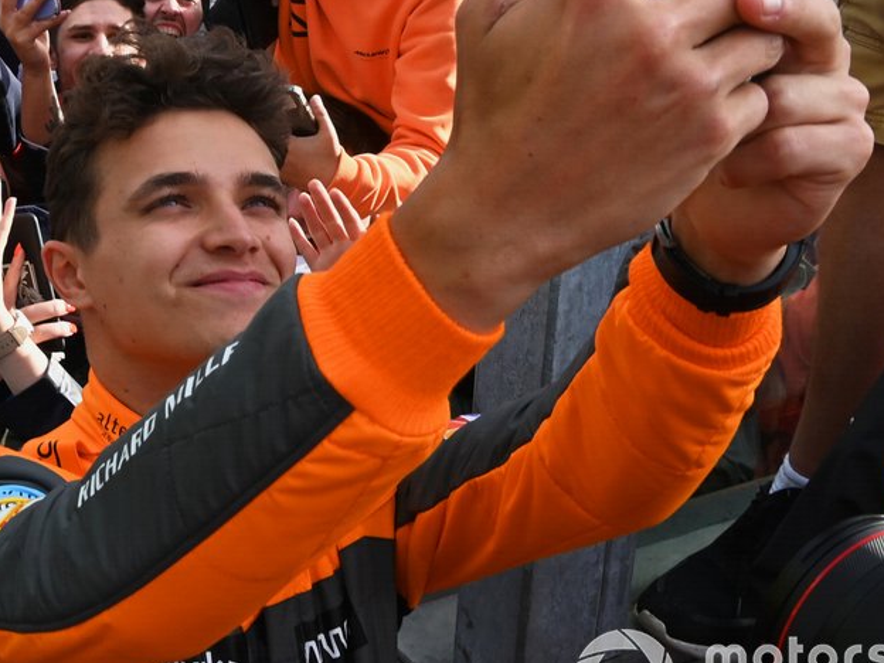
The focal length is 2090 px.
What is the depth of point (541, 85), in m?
0.856
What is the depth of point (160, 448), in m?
0.988
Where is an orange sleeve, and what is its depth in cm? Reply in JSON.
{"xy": [190, 492], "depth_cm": 97.1}
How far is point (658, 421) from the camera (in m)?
1.169
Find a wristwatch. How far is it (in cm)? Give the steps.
Position in the image: (713, 286)
Edges: (653, 262), (782, 292)
Apparent size = √((782 − 653)² + (292 − 262)²) = 132 px
Actual size ≈ 7.0 cm
Depth = focal length × actual size / apparent size = 2090 × 7.0 / 132 = 110.8 cm
